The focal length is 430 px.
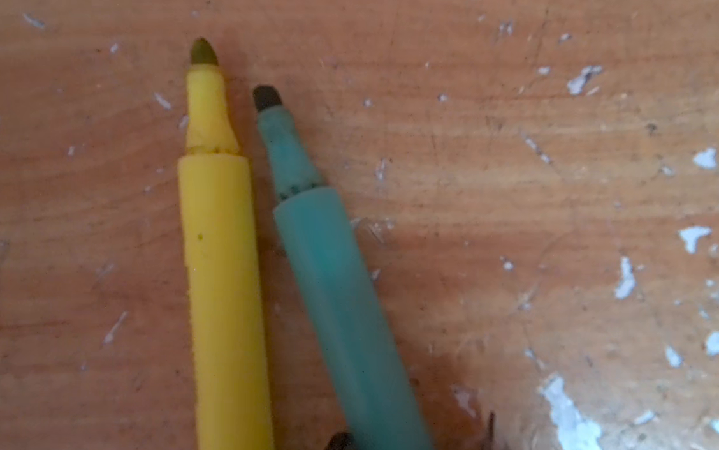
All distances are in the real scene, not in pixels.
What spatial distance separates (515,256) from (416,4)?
61 millimetres

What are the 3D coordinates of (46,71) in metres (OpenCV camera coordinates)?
(-0.078, -0.036, 0.117)

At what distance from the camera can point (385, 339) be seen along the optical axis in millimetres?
87

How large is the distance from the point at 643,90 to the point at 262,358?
0.342ft

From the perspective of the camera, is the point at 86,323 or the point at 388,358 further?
the point at 86,323

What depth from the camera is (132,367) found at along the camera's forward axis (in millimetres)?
112

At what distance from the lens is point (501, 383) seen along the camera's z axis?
0.317 ft

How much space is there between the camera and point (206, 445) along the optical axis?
0.313 ft

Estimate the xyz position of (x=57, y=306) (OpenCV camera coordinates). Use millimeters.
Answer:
(-73, 18, 115)

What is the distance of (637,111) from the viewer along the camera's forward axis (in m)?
0.092

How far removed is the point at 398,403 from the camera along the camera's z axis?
0.085 m

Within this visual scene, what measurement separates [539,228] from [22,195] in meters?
0.127

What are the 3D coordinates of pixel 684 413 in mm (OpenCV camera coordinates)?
(73, 40, 90)

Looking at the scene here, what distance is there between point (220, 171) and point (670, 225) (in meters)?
0.101

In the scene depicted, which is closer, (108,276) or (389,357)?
(389,357)

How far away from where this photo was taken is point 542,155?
9.6 centimetres

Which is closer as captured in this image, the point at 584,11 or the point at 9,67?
the point at 584,11

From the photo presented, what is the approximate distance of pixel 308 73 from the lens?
0.346 feet

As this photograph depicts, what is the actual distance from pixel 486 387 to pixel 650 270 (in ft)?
0.148

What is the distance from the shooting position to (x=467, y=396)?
9.8 cm

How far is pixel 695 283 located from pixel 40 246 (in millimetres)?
156
